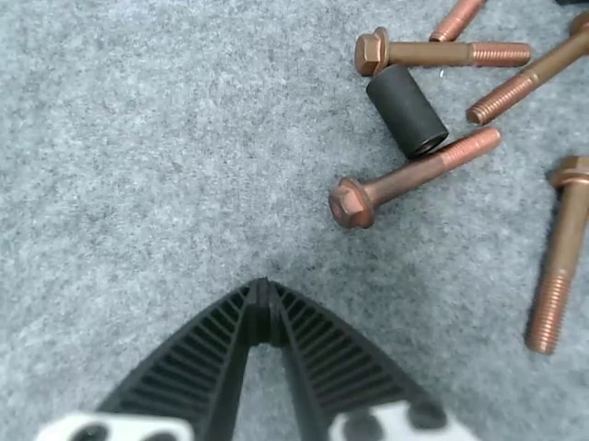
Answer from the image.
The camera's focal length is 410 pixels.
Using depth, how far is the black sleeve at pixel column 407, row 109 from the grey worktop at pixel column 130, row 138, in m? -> 0.111 m
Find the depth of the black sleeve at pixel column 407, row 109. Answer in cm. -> 15.9 cm
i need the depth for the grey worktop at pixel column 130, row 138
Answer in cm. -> 16.9 cm
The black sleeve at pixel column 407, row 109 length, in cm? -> 3.6 cm
